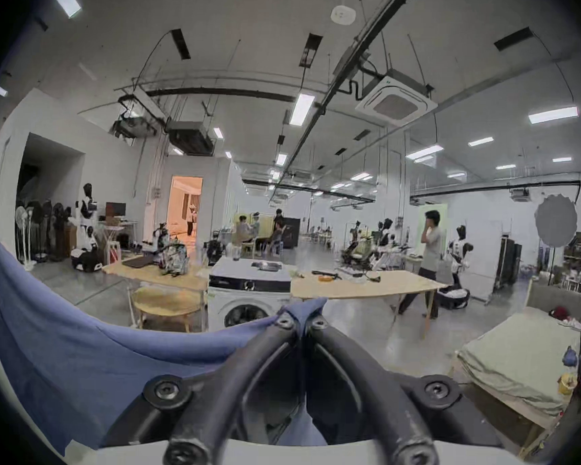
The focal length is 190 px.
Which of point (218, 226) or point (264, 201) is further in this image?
point (264, 201)

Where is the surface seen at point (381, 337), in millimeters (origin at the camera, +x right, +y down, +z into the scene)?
(1130, 1339, 2016)

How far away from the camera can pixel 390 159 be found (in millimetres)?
5977

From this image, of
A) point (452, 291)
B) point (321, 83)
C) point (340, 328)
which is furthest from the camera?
point (321, 83)

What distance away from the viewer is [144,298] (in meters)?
1.396

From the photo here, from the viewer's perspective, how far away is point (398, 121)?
8.920 ft

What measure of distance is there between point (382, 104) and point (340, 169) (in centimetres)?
582.0

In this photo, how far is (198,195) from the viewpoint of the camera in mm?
6013

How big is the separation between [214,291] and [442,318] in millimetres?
3323

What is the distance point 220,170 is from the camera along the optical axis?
5889 millimetres

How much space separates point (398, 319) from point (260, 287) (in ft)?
7.808

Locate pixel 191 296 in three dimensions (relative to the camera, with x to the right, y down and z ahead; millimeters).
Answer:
(-986, 631, 1678)

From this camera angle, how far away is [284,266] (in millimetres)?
1850

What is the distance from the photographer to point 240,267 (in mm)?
1520

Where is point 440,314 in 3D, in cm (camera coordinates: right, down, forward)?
(252.4, 143.3, 241.7)

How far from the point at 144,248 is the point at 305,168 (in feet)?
23.943

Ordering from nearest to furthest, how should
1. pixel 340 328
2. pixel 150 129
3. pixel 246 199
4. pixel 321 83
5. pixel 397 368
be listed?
1. pixel 397 368
2. pixel 340 328
3. pixel 321 83
4. pixel 150 129
5. pixel 246 199

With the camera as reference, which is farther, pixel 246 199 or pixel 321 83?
pixel 246 199

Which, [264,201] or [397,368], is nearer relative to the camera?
[397,368]

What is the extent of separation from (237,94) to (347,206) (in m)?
5.697

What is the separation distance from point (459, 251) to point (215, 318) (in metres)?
3.820

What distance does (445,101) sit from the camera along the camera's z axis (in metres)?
2.538

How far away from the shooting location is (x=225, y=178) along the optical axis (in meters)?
5.944
